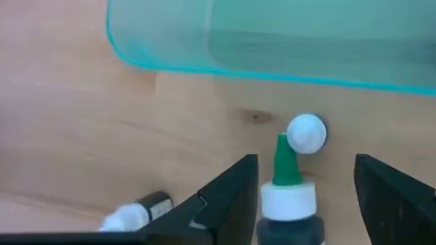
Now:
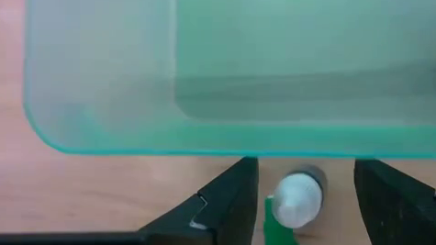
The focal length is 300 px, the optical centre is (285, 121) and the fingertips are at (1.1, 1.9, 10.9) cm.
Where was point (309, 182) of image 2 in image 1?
[318, 120]
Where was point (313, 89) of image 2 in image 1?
[325, 51]
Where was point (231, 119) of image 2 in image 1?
[254, 68]
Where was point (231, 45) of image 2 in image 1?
[260, 6]
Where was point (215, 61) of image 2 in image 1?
[245, 18]
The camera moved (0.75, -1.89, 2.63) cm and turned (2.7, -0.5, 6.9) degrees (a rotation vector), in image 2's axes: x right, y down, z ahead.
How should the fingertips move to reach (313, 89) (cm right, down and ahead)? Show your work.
In image 1: (325, 51)
Lens distortion: small
With the camera's turn undone = (325, 51) rotated by (-2.7, 0.5, -6.9) degrees = (319, 61)
Parallax in y = 61 - 89 = -28 px
Pixels from centre = 61 - 121 = -60 px
Depth = (focal length * move down - pixels from centre * move ahead) / parallax = (300 * (-1.89) - (-60) * 2.63) / (-28) = (-567 - (-157.8)) / (-28) = -409.2 / (-28) = 14.6 cm
Right of the camera = (x - centre x) * depth / focal length = (313 - 285) * 14.6 / 300 = 1.4 cm
Down from the camera = (y - centre y) * depth / focal length = (89 - 121) * 14.6 / 300 = -1.6 cm
From the fingertips = (right, down, depth) - fingertips = (1.4, -1.6, 14.6) - (1.1, 1.9, 10.9) = (0.3, -3.5, 3.7) cm
Between the fingers? no
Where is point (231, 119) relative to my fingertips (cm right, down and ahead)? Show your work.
In image 1: (254, 68)
Lens distortion: small
With the camera's turn undone = (254, 68) rotated by (-2.7, 0.5, -6.9) degrees = (252, 86)
Parallax in y = 86 - 119 = -33 px
Pixels from centre = 86 - 121 = -35 px
Depth = (focal length * move down - pixels from centre * move ahead) / parallax = (300 * (-1.89) - (-35) * 2.63) / (-33) = (-567 - (-92.05)) / (-33) = -474.95 / (-33) = 14.4 cm
Right of the camera = (x - centre x) * depth / focal length = (231 - 285) * 14.4 / 300 = -2.6 cm
Down from the camera = (y - centre y) * depth / focal length = (119 - 121) * 14.4 / 300 = -0.1 cm
From the fingertips = (right, down, depth) - fingertips = (-2.6, -0.1, 14.4) - (1.1, 1.9, 10.9) = (-3.7, -2.0, 3.5) cm
Between the fingers? no
